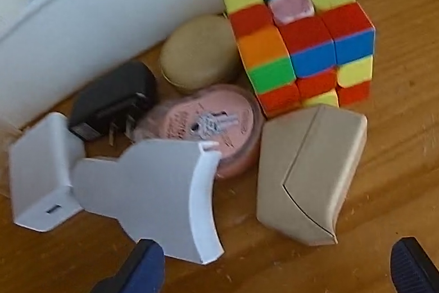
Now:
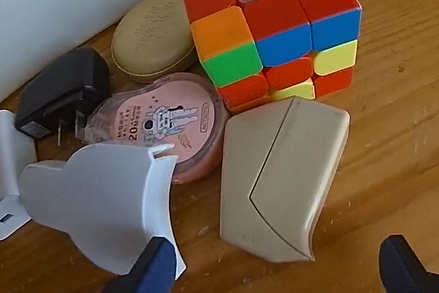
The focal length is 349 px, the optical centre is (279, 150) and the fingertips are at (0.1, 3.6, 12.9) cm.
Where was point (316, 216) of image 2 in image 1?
[339, 202]
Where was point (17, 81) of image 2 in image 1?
[70, 89]
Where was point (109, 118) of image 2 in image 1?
[158, 122]
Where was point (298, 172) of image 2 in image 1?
[323, 164]
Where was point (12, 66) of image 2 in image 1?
[65, 75]
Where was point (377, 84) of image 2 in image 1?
[391, 96]
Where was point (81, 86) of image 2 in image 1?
[132, 94]
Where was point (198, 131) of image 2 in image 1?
[239, 132]
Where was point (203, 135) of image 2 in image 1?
[244, 136]
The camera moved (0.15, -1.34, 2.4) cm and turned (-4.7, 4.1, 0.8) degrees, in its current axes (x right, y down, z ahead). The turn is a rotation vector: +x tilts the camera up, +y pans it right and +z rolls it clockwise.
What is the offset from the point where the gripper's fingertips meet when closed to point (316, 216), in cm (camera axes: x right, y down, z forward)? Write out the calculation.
Match in image 1: (339, 202)
Lens distortion: small
Corrected for the turn = (339, 202) rotated by (4.7, -4.1, -0.8) degrees = (314, 172)
Shift in y = 172 − 216 = -44 px
Pixels from centre = 172 − 150 = 22 px
Depth = (focal length × move down − pixels from centre × move ahead) ÷ shift = (349 × (-1.34) − 22 × 2.4) ÷ (-44) = (-467.66 − 52.8) ÷ (-44) = -520.46 ÷ (-44) = 11.8 cm
Right of the camera = (x − centre x) × depth ÷ focal length = (316 − 279) × 11.8 ÷ 349 = 1.3 cm
Down from the camera = (y − centre y) × depth ÷ focal length = (216 − 150) × 11.8 ÷ 349 = 2.2 cm
From the fingertips = (right, down, depth) − fingertips = (1.3, 2.2, 11.8) − (0.1, 3.6, 12.9) = (1.2, -1.4, -1.1) cm
Would closing now pinch that exact spot? maybe
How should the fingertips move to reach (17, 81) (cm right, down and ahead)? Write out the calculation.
Match in image 1: (70, 89)
Lens distortion: too large to triangulate
Depth by eye ≈ 17.6 cm
Right of the camera ≈ -17.1 cm
Down from the camera ≈ -4.5 cm
From the fingertips = (right, down, depth) − fingertips = (-17.1, -4.5, 17.6) − (0.1, 3.6, 12.9) = (-17.2, -8.1, 4.7) cm
Would closing now pinch that exact spot? no
